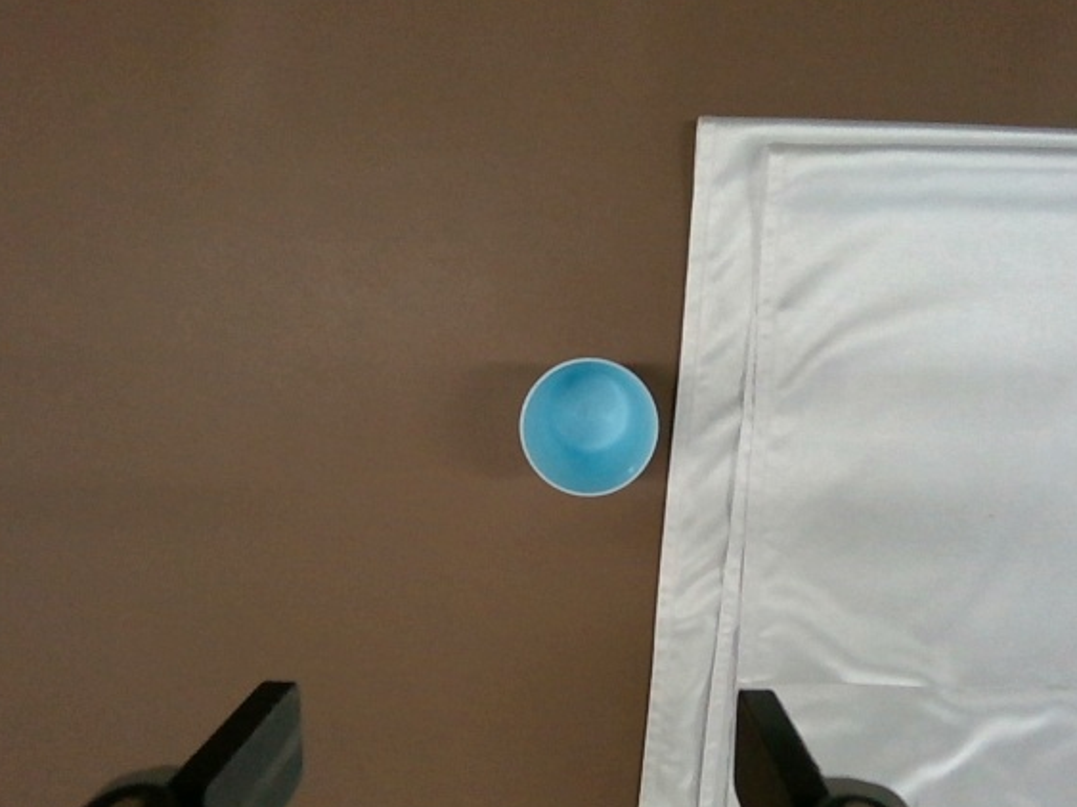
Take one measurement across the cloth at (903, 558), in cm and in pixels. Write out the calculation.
Actual size ≈ 45.2 cm
Edge pixels: (903, 127), (903, 796)
Apparent size = 796 - 127 = 669 px
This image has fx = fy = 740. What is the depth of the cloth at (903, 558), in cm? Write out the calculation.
Distance from the camera = focal length × actual size / apparent size = 740 × 45.2 / 669 = 50.0 cm
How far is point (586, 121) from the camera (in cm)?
46.8
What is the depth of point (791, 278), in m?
0.474
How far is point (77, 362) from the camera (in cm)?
49.9
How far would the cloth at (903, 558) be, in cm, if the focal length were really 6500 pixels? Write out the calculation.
Distance from the camera = focal length × actual size / apparent size = 6500 × 45.2 / 669 = 439.2 cm
